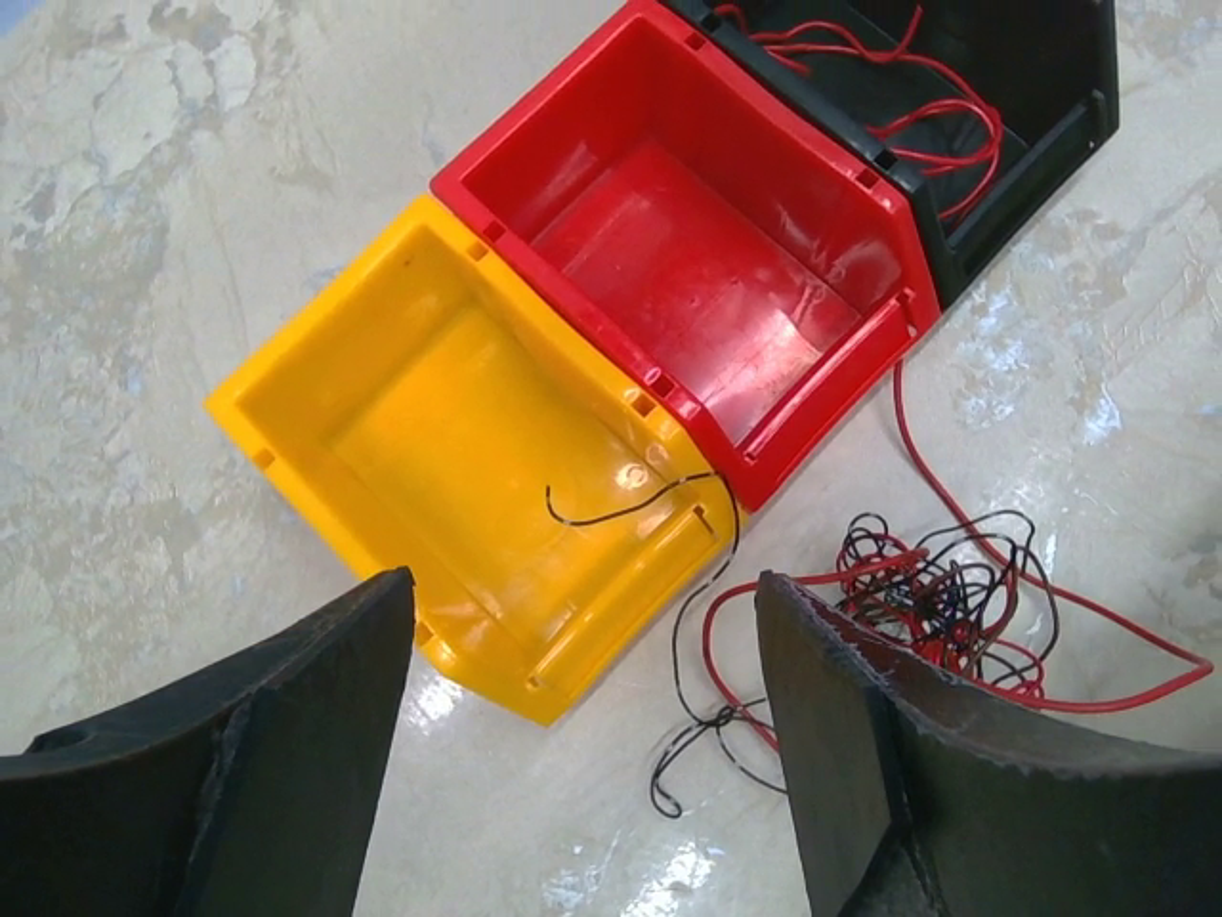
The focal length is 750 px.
Query: Would pulling the black bin at [1037, 58] to the left bring it closer to the centre of the photo?
Result: Yes.
Query: If you read the photo like a line of Hebrew text, does the yellow bin at [413, 411] come after or before the middle?
Result: After.
Query: To slide the yellow bin at [413, 411] toward the centre of the photo, which side of it should I push, right or left?
Result: Left.
